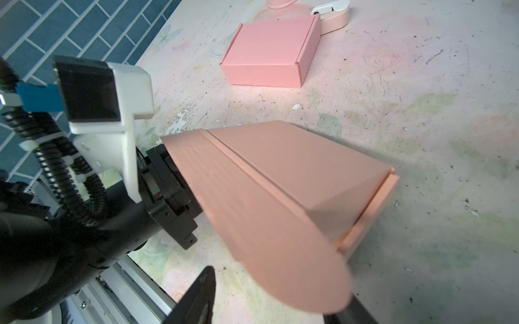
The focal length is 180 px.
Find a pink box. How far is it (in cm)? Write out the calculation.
Pixel: (271, 51)
Edge pixels: (268, 85), (271, 20)
Size in pixels = sqrt((271 - 268)^2 + (85 - 20)^2) = 65 px
Real size: about 11.1 cm
Distance from the camera = focal length * real size / size in pixels = 180 * 11.1 / 65 = 30.7 cm
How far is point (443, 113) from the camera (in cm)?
21.5
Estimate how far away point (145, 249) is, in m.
0.287
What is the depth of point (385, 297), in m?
0.171
